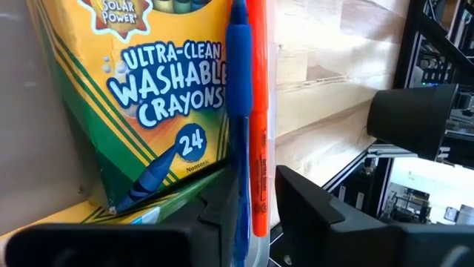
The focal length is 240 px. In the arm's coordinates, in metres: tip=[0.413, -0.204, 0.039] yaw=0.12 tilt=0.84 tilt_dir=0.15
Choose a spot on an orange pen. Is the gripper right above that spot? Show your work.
Orange pen: pixel (258, 111)
Spot straight below the gripper: (249, 172)
Error right in the picture ≈ 0.006 m
Error up in the picture ≈ 0.028 m
Picture right, in the arm's axes = (cos(yaw), sin(yaw)) = (cos(0.12), sin(0.12)) = (0.993, 0.120)
Picture up, in the arm's axes = (-sin(yaw), cos(yaw)) = (-0.120, 0.993)
Move = error right × picture right + error up × picture up = 0.006 × (0.993, 0.120) + 0.028 × (-0.120, 0.993) = (0.003, 0.029) m
New position = tip + move = (0.413, -0.204) + (0.003, 0.029) = (0.416, -0.175) m
Distance to move = √(0.003² + 0.029²) = 0.029 m
Lined up (within 0.02 m)? 0.029 ≥ 0.02, so no
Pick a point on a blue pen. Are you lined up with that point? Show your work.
Blue pen: pixel (238, 111)
Spot straight below the gripper: (249, 172)
Error right in the picture ≈ -0.003 m
Error up in the picture ≈ 0.030 m
Picture right, in the arm's axes = (cos(yaw), sin(yaw)) = (cos(0.12), sin(0.12)) = (0.993, 0.120)
Picture up, in the arm's axes = (-sin(yaw), cos(yaw)) = (-0.120, 0.993)
Move = error right × picture right + error up × picture up = -0.003 × (0.993, 0.120) + 0.030 × (-0.120, 0.993) = (-0.007, 0.029) m
New position = tip + move = (0.413, -0.204) + (-0.007, 0.029) = (0.406, -0.175) m
Distance to move = √((-0.007)² + 0.029²) = 0.030 m
Lined up (within 0.02 m)? 0.030 ≥ 0.02, so no
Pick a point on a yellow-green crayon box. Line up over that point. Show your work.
Yellow-green crayon box: pixel (148, 111)
Spot straight below the gripper: (249, 172)
Error right in the picture ≈ -0.038 m
Error up in the picture ≈ 0.034 m
Picture right, in the arm's axes = (cos(yaw), sin(yaw)) = (cos(0.12), sin(0.12)) = (0.993, 0.120)
Picture up, in the arm's axes = (-sin(yaw), cos(yaw)) = (-0.120, 0.993)
Move = error right × picture right + error up × picture up = -0.038 × (0.993, 0.120) + 0.034 × (-0.120, 0.993) = (-0.042, 0.029) m
New position = tip + move = (0.413, -0.204) + (-0.042, 0.029) = (0.371, -0.175) m
Distance to move = √((-0.042)² + 0.029²) = 0.051 m
Already lined up (within 0.02 m)? 0.051 ≥ 0.02, so no
